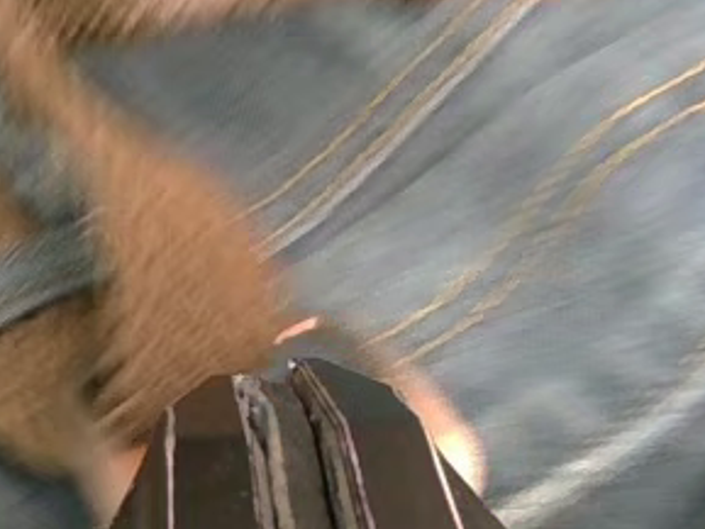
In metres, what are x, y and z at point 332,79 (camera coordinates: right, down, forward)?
(-0.004, -0.032, 0.171)

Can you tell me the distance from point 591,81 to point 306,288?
2.64 inches

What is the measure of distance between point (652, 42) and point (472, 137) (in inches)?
1.56

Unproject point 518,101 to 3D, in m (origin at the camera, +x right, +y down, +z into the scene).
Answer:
(0.028, -0.028, 0.174)

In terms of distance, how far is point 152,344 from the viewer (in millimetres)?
113

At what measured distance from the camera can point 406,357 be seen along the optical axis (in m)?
0.141

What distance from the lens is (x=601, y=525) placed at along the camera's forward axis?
13.0 cm

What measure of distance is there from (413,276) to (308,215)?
2.0cm

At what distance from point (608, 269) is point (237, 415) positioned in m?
0.092

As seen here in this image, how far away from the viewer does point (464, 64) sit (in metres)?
0.177

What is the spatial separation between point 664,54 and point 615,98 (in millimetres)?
14

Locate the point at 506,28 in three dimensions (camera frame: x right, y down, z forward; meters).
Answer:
(0.027, -0.043, 0.183)

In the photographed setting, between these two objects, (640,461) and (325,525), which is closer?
(325,525)

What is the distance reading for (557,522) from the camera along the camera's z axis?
0.421 feet

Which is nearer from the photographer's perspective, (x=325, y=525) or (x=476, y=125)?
(x=325, y=525)

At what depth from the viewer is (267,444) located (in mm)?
74

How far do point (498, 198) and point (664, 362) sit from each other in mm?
37

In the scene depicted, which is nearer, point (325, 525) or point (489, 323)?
point (325, 525)

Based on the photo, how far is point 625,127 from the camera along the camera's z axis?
0.559ft

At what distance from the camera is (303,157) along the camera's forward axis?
0.162 metres

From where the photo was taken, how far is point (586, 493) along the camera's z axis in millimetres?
131
